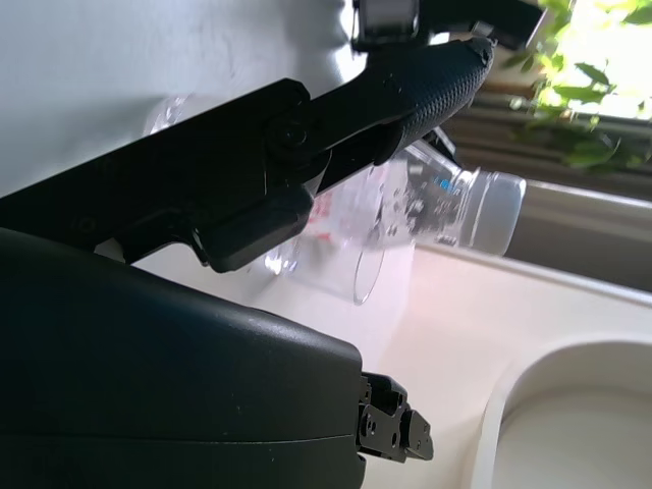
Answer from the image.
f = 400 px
> Tell me if the surface at column 518, row 268 is beyond 70 cm from the camera. (yes/no)
yes
> Tell me if the surface at column 116, row 146 is beyond 28 cm from the camera. (yes/no)
no
> Tell me if the surface at column 415, row 385 is beyond 40 cm from the camera. (yes/no)
yes
> Tell me if the surface at column 92, row 63 is beyond 8.3 cm from the camera. (yes/no)
yes
> Tell me if the surface at column 279, row 14 is beyond 40 cm from the camera. (yes/no)
no
> Tell me if the surface at column 421, row 32 is beyond 70 cm from the camera. (yes/no)
no
